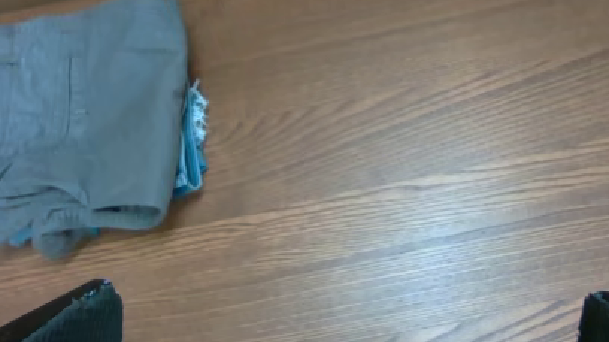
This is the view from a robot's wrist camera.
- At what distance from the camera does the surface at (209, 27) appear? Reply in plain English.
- Looking through the camera, the surface at (209, 27) is about 679 millimetres away.
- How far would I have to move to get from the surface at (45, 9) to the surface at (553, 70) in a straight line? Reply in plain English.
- Taking depth into account, the surface at (45, 9) and the surface at (553, 70) are 721 millimetres apart.
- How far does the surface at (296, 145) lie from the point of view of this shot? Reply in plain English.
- From the lens, the surface at (296, 145) is about 601 millimetres away.
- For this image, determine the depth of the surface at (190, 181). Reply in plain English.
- The surface at (190, 181) is at a depth of 569 millimetres.
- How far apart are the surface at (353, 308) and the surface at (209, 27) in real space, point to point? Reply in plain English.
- The distance of the surface at (353, 308) from the surface at (209, 27) is about 420 millimetres.
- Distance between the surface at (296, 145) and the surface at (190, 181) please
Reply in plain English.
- The surface at (296, 145) and the surface at (190, 181) sit about 131 millimetres from each other.
